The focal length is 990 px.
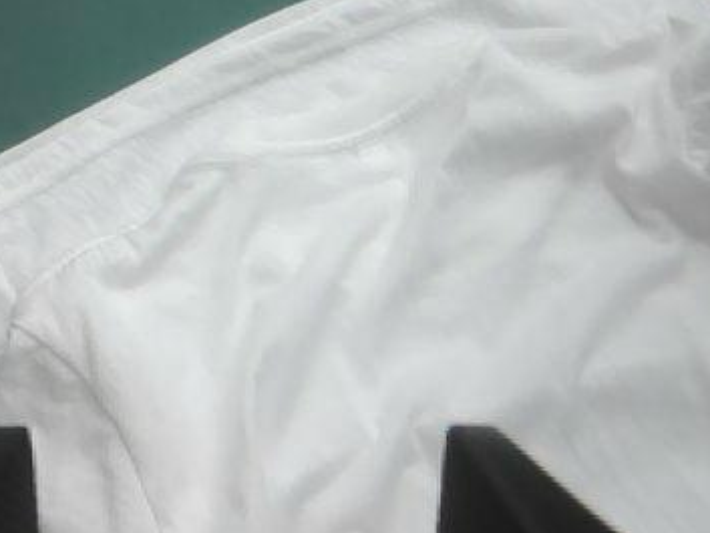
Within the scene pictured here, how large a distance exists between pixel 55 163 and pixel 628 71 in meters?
0.295

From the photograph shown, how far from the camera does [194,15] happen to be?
0.505 m

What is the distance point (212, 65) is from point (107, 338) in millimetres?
153

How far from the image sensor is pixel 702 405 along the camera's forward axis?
18.58 inches

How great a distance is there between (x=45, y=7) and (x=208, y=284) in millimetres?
174

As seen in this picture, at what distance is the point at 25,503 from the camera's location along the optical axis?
0.361ft

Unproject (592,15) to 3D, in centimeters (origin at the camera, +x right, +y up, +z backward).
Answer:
(12.4, 13.3, -54.3)

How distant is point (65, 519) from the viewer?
15.61 inches

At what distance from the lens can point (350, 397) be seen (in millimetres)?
440

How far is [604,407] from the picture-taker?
0.462m

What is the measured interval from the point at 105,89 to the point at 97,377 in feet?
0.488

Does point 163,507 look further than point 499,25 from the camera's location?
No

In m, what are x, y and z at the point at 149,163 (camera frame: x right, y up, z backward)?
(-0.098, 0.049, -0.467)

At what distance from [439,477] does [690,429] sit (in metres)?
0.117

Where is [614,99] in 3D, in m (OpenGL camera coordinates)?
(0.129, 0.085, -0.520)

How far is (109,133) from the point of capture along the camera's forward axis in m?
0.468

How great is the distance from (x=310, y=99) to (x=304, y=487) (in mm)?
192

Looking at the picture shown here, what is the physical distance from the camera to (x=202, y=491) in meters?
0.410

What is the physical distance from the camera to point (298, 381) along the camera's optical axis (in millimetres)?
438
